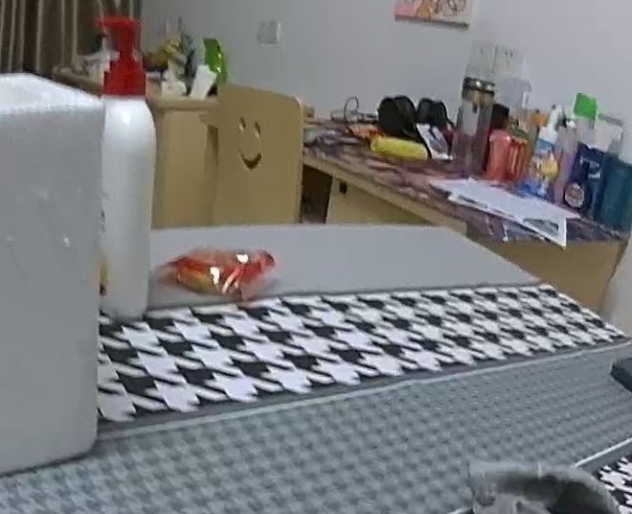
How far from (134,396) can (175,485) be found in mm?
74

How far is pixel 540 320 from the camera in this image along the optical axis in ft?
1.75

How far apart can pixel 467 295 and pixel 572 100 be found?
965 mm

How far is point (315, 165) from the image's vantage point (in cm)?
114.3

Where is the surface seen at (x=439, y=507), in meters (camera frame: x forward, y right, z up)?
(0.263, 0.063, -0.117)

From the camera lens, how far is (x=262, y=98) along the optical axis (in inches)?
48.63

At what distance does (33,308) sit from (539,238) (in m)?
0.83

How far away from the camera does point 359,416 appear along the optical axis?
325mm

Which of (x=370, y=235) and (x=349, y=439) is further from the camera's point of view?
(x=370, y=235)

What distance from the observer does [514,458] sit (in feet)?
1.03

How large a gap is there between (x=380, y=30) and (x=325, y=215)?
0.85 metres

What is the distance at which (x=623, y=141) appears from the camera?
1.18 meters

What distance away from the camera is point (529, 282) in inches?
24.95

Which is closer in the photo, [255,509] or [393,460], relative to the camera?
[255,509]

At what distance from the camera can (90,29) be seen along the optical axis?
342.6 centimetres

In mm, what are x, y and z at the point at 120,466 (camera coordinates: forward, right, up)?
(247, -89, -95)

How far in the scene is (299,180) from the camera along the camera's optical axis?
3.894 ft

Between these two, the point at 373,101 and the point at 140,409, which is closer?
the point at 140,409

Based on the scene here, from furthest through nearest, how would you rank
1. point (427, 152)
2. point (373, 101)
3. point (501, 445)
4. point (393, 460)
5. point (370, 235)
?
point (373, 101)
point (427, 152)
point (370, 235)
point (501, 445)
point (393, 460)

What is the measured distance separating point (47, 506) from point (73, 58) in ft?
12.35

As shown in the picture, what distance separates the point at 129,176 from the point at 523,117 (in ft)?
3.89

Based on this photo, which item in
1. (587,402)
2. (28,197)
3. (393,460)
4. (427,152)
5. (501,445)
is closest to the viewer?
(28,197)

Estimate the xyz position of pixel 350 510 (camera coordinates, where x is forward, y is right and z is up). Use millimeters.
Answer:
(251, 19, -113)
